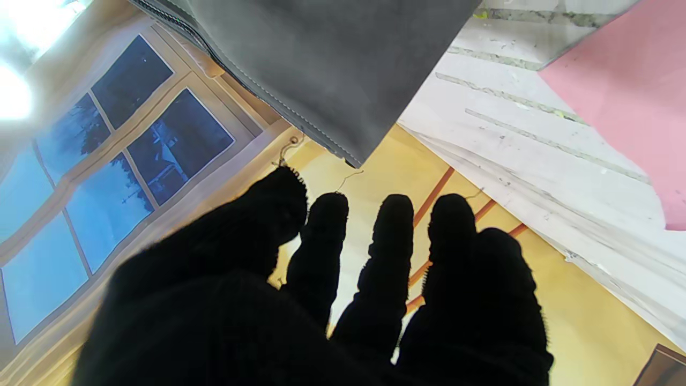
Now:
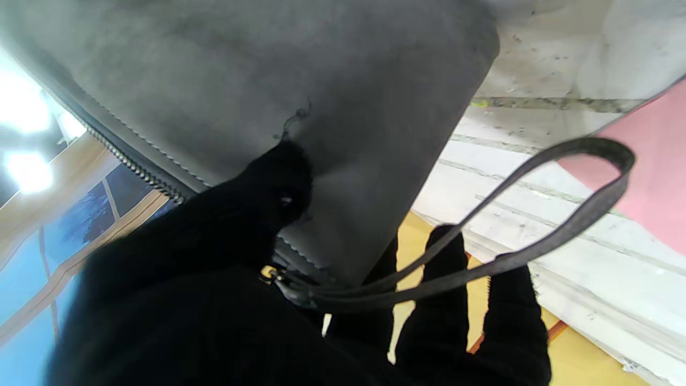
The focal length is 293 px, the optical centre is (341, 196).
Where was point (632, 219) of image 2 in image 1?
[590, 125]
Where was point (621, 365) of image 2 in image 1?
[564, 257]
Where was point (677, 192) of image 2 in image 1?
[625, 100]
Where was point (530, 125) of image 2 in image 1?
[522, 37]
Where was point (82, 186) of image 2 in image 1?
[68, 97]
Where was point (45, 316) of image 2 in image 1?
[59, 221]
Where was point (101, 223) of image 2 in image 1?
[97, 135]
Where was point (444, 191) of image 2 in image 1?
[437, 106]
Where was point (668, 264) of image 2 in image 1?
[610, 164]
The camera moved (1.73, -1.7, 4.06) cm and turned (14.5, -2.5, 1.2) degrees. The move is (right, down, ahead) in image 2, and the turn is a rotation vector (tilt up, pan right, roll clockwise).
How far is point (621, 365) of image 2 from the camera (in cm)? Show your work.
Match in image 1: (564, 257)
Lens distortion: too large to triangulate
Estimated depth ≈ 37.7 cm
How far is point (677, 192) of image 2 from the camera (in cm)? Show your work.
Match in image 1: (625, 100)
Lens distortion: too large to triangulate
Estimated depth ≈ 15.0 cm
